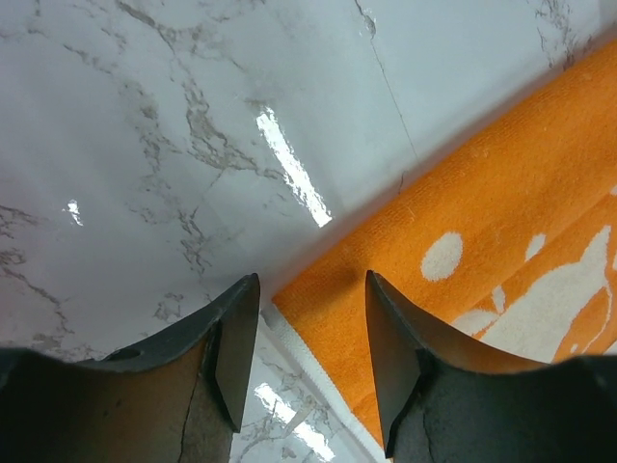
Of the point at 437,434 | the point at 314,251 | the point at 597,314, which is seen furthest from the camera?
the point at 597,314

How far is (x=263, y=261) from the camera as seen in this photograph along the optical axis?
0.152 meters

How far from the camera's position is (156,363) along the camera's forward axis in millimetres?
63

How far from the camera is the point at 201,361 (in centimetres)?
7.6

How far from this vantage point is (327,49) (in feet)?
0.446

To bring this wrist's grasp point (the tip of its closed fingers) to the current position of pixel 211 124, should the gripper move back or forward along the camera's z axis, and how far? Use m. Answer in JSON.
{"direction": "back", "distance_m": 0.021}

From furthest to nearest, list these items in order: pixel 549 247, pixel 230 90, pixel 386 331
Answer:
pixel 549 247, pixel 230 90, pixel 386 331

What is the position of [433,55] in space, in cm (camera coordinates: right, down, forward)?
(4.9, -7.3, 15.4)

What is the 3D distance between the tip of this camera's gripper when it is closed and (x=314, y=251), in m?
0.016

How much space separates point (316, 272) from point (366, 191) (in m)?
0.041

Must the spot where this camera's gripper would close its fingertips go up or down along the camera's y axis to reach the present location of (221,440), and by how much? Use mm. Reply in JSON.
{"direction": "down", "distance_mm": 32}

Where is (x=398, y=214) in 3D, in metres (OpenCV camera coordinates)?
(0.036, -0.008, 0.161)

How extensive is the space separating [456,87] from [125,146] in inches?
5.32

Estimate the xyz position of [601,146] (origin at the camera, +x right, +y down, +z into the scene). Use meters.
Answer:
(0.156, -0.047, 0.202)

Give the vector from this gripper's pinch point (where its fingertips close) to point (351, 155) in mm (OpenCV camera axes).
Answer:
(17, -50, 4)

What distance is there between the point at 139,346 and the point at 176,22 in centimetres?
9.6

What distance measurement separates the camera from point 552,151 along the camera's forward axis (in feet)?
0.619

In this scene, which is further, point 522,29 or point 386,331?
point 522,29

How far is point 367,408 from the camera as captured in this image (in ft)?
0.640

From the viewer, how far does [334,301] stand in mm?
161

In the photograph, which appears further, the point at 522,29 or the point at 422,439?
the point at 522,29

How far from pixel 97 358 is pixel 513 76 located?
0.699 ft

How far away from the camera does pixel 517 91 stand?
17.9cm

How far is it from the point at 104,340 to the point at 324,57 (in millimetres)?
130

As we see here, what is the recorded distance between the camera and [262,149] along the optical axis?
138 mm

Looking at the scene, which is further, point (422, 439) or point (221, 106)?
point (221, 106)

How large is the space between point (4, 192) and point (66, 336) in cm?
5.2
